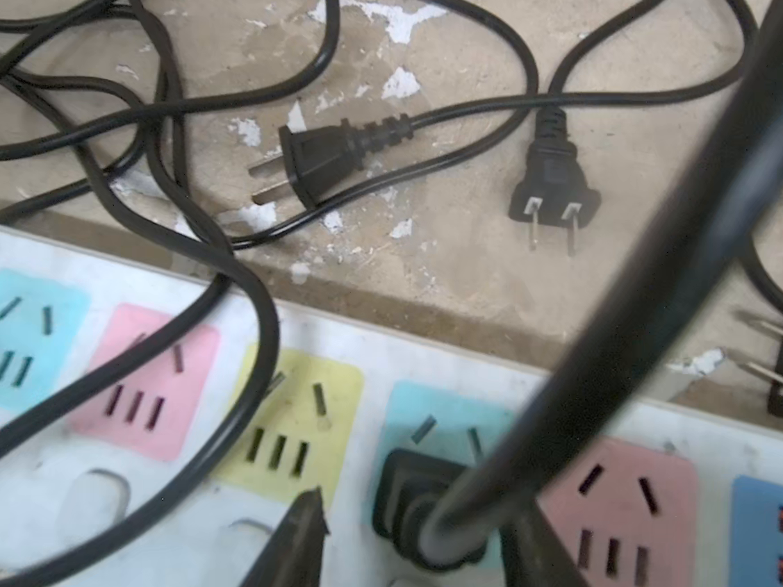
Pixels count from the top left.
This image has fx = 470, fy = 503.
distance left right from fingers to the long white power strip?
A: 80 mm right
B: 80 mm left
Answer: A: 80 mm right
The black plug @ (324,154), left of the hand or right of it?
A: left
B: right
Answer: A: left
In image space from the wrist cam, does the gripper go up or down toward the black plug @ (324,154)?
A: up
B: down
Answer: A: up
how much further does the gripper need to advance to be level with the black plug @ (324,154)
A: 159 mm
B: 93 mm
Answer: B: 93 mm
